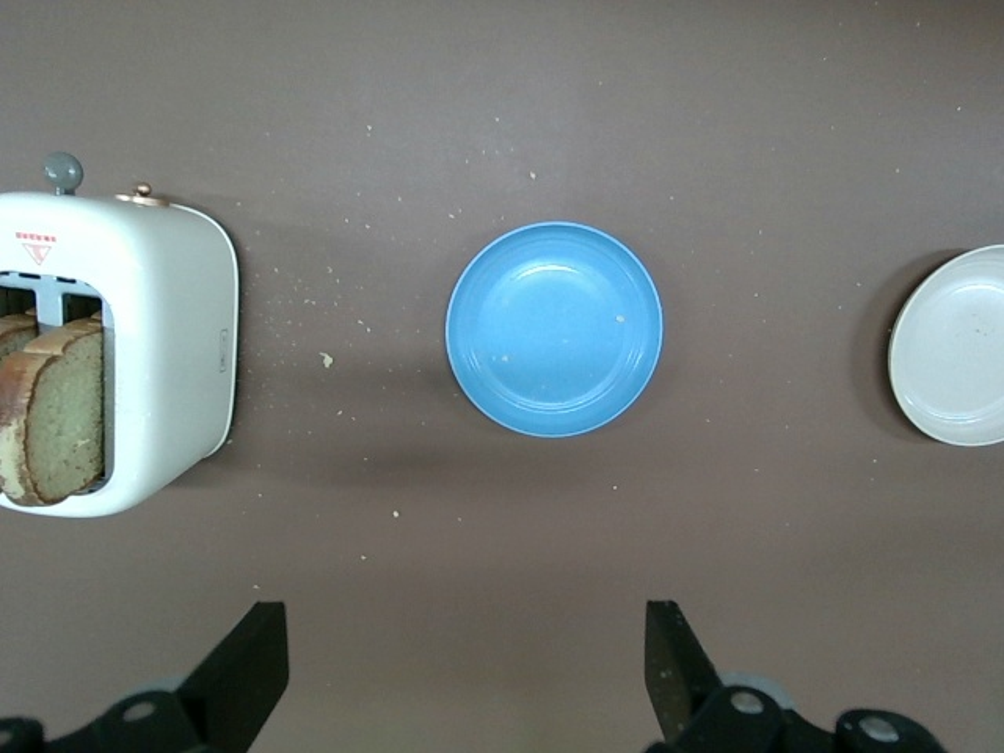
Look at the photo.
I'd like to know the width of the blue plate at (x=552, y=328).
20.2cm
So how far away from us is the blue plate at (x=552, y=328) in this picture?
57.2cm
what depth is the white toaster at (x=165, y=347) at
42.6cm
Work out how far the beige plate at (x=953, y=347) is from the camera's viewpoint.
59.6cm
